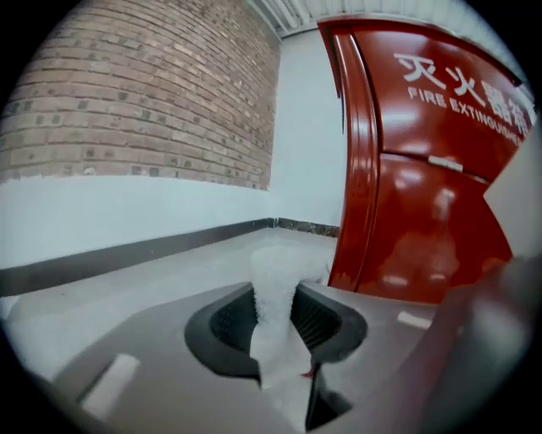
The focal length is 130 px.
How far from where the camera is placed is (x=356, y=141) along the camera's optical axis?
91mm

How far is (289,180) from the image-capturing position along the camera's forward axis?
1.152 metres

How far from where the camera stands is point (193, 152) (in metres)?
0.559

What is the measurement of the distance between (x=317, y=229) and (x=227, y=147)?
0.923 m

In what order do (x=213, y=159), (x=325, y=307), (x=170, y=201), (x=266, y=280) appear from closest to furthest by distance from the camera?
(x=325, y=307) < (x=266, y=280) < (x=170, y=201) < (x=213, y=159)

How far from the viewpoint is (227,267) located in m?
0.471

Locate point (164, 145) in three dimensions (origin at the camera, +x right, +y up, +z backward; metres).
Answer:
(-0.491, 0.335, -0.426)

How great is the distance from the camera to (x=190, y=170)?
0.572 metres

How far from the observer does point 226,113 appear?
26.05 inches

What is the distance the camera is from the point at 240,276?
1.390 feet

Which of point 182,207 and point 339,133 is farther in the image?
point 339,133

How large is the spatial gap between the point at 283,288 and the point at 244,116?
1109 millimetres

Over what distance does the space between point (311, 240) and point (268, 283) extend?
857 millimetres

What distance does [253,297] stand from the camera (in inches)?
3.52

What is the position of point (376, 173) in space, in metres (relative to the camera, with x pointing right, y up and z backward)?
(0.077, 0.034, -0.077)

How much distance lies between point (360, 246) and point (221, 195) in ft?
2.603

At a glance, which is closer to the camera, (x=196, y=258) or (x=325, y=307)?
(x=325, y=307)

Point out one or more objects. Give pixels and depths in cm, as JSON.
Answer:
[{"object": "cloth", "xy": [275, 297], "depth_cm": 8.5}]
